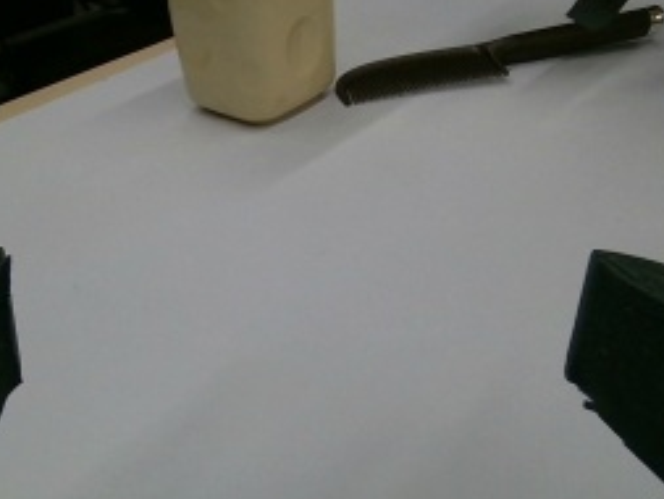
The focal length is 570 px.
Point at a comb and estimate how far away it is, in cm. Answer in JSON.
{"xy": [413, 74], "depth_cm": 37.7}
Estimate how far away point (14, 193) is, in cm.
33.7
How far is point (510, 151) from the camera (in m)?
0.305
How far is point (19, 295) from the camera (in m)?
0.260
